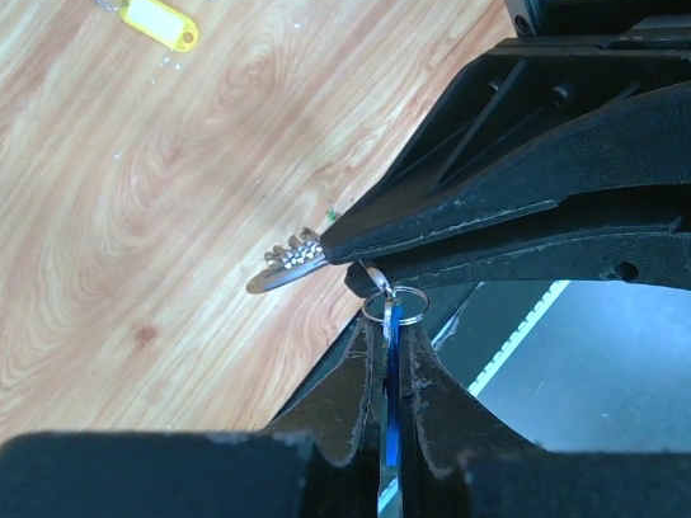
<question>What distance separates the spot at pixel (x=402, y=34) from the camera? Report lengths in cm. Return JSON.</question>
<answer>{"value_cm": 38.0}</answer>
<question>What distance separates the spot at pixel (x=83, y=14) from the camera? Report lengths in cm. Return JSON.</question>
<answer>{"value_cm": 34.5}</answer>
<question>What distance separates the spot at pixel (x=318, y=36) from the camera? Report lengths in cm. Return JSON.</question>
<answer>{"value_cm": 37.0}</answer>
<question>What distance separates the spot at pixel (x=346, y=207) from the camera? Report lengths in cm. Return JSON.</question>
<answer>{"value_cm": 40.3}</answer>
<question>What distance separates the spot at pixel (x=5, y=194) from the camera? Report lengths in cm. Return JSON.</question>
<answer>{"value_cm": 36.4}</answer>
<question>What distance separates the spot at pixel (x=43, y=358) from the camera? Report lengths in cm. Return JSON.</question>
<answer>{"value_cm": 39.4}</answer>
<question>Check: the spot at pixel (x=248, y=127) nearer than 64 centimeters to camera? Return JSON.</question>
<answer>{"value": true}</answer>
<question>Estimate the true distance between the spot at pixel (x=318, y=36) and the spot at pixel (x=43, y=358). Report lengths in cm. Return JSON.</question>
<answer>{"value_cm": 28.8}</answer>
